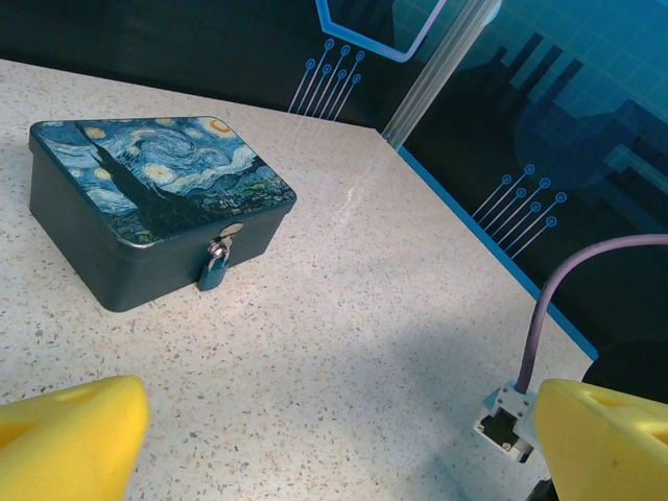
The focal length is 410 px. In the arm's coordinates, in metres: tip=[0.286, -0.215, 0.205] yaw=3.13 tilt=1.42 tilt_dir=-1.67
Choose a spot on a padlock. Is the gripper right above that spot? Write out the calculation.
Padlock: at (216, 266)
Spot straight below the gripper: below the picture
Offset right in the picture ≈ -0.027 m
Offset up in the picture ≈ 0.204 m
Picture right, in the arm's axes = (cos(yaw), sin(yaw)) = (cos(3.13), sin(3.13)) = (-1.000, 0.012)
Picture up, in the arm's axes = (-sin(yaw), cos(yaw)) = (-0.012, -1.000)
Move = offset right × picture right + offset up × picture up = -0.027 × (-1.000, 0.012) + 0.204 × (-0.012, -1.000) = (0.025, -0.204) m
Goal = tip + move = (0.286, -0.215) + (0.025, -0.204) = (0.311, -0.419) m
Length of the move = √(0.025² + (-0.204)²) = 0.206 m
Lined up (within 0.02 m)? 0.206 ≥ 0.02, so no
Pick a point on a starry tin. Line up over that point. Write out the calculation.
Starry tin: at (157, 198)
Spot straight below the gripper: below the picture
Offset right in the picture ≈ -0.085 m
Offset up in the picture ≈ 0.193 m
Picture right, in the arm's axes = (cos(yaw), sin(yaw)) = (cos(3.13), sin(3.13)) = (-1.000, 0.012)
Picture up, in the arm's axes = (-sin(yaw), cos(yaw)) = (-0.012, -1.000)
Move = offset right × picture right + offset up × picture up = -0.085 × (-1.000, 0.012) + 0.193 × (-0.012, -1.000) = (0.083, -0.194) m
Goal = tip + move = (0.286, -0.215) + (0.083, -0.194) = (0.369, -0.409) m
Length of the move = √(0.083² + (-0.194)²) = 0.211 m
Lined up before moving (within 0.02 m)? 0.211 ≥ 0.02, so no
